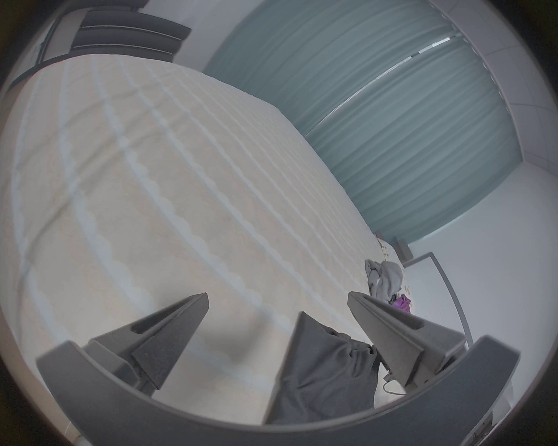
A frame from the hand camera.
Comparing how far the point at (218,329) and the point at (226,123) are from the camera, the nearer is the point at (218,329).
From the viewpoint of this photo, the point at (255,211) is 24.4 cm away.
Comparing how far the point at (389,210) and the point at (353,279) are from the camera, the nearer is the point at (353,279).
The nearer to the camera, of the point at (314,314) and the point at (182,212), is the point at (182,212).
